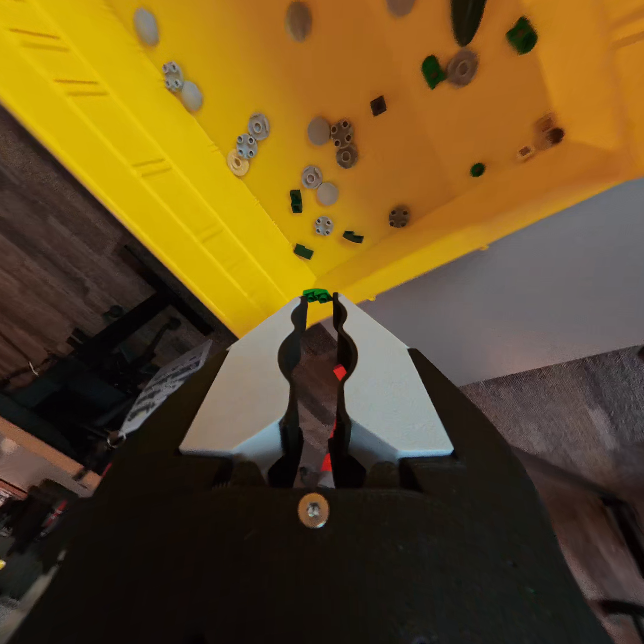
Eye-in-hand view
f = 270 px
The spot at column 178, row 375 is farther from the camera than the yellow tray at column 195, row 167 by 90.9 centimeters.
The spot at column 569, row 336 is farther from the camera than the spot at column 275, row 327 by 11.3 centimeters.
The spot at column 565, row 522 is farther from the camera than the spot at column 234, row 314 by 140.3 centimeters.
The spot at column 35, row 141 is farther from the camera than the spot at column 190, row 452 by 101.0 centimeters.
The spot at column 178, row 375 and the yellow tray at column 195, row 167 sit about 108.3 centimeters from each other.
